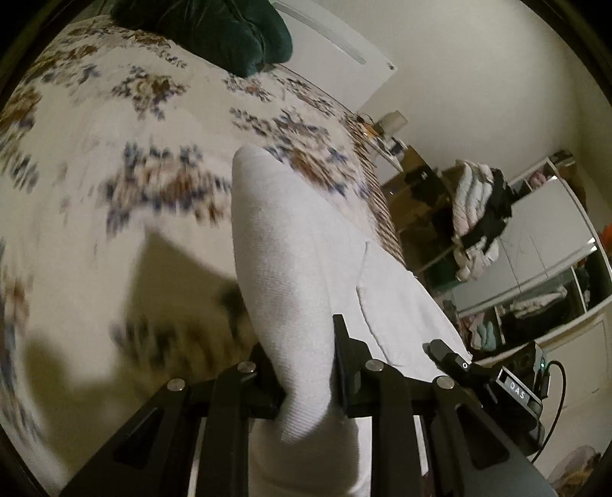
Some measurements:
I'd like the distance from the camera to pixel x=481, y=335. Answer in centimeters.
188.2 centimeters

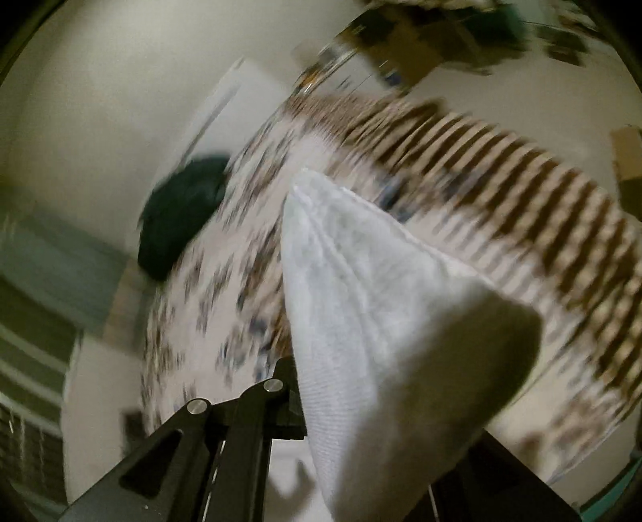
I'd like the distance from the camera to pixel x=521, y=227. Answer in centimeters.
24.5 centimeters

